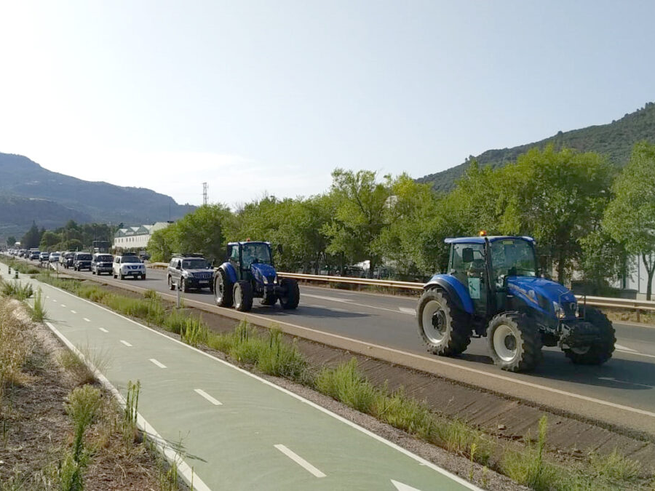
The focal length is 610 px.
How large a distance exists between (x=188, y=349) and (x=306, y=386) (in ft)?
13.3

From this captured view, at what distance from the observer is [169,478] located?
5.52m

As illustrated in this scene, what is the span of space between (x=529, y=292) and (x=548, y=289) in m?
0.37

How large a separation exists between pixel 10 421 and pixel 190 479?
280cm

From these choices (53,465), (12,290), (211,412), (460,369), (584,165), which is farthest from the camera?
(584,165)

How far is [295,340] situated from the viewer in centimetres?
1276

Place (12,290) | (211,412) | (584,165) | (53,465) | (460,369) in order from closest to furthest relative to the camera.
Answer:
1. (53,465)
2. (211,412)
3. (460,369)
4. (12,290)
5. (584,165)

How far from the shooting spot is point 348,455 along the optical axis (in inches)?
258

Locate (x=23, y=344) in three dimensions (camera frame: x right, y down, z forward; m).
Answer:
(-5.63, 1.83, 11.41)

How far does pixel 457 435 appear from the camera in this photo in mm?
7286

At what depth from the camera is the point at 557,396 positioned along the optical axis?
926 cm

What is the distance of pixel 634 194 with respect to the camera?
2591cm

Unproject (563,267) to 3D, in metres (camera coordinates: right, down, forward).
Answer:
(12.18, 1.13, 31.46)

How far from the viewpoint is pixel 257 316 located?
66.9 ft

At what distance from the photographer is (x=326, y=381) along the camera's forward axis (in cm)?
998

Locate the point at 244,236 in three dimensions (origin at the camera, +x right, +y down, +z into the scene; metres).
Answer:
(-8.20, -0.86, 60.39)

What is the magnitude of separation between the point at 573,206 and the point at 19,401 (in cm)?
2783

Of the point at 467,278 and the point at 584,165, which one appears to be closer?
the point at 467,278

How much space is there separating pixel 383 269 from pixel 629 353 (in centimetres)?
3023

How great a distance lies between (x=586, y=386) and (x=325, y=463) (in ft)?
18.5

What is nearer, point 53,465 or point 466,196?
point 53,465

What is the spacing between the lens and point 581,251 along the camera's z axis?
31.0 m

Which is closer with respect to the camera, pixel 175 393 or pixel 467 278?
pixel 175 393
